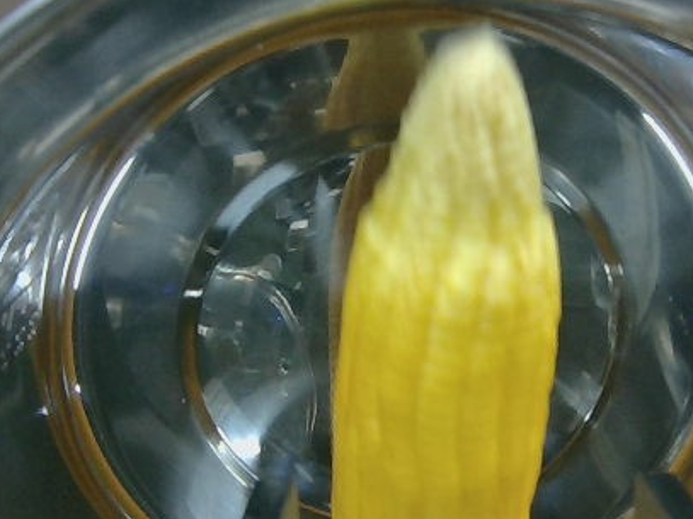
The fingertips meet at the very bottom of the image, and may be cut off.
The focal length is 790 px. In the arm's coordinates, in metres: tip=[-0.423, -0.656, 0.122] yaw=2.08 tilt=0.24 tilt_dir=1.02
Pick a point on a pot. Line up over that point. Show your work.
Pot: pixel (92, 225)
Where the gripper would land: (450, 470)
Gap right in the picture ≈ -0.085 m
Gap up in the picture ≈ 0.043 m
Picture right, in the arm's axes = (cos(yaw), sin(yaw)) = (cos(2.08), sin(2.08)) = (-0.487, 0.873)
Picture up, in the arm's axes = (-sin(yaw), cos(yaw)) = (-0.873, -0.487)
Move = gap right × picture right + gap up × picture up = -0.085 × (-0.487, 0.873) + 0.043 × (-0.873, -0.487) = (0.004, -0.095) m
New position = tip + move = (-0.423, -0.656) + (0.004, -0.095) = (-0.419, -0.751) m
Distance to move = √(0.004² + (-0.095)²) = 0.095 m
Lined up before the move (within 0.02 m)? 0.095 ≥ 0.02, so no
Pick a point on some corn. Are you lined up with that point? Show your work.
Corn: pixel (452, 295)
Where the gripper would land: (450, 470)
Gap right in the picture ≈ -0.001 m
Gap up in the picture ≈ 0.042 m
Picture right, in the arm's axes = (cos(yaw), sin(yaw)) = (cos(2.08), sin(2.08)) = (-0.487, 0.873)
Picture up, in the arm's axes = (-sin(yaw), cos(yaw)) = (-0.873, -0.487)
Move = gap right × picture right + gap up × picture up = -0.001 × (-0.487, 0.873) + 0.042 × (-0.873, -0.487) = (-0.036, -0.021) m
New position = tip + move = (-0.423, -0.656) + (-0.036, -0.021) = (-0.459, -0.677) m
Distance to move = √((-0.036)² + (-0.021)²) = 0.042 m
Lined up (within 0.02 m)? 0.042 ≥ 0.02, so no
